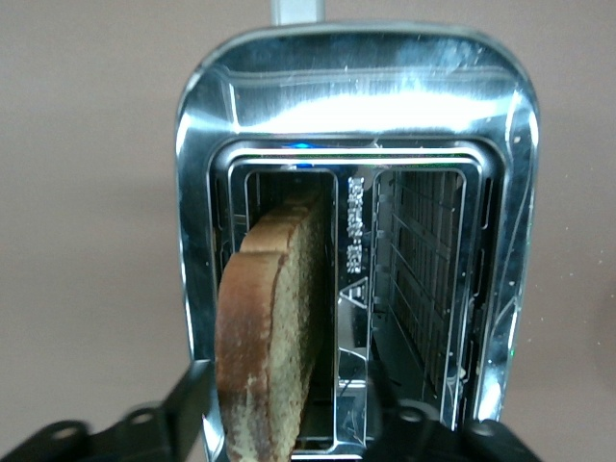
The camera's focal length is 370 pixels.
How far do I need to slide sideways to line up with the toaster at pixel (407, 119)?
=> Should be 0.048 metres right.
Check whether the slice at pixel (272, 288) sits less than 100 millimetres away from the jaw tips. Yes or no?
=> yes
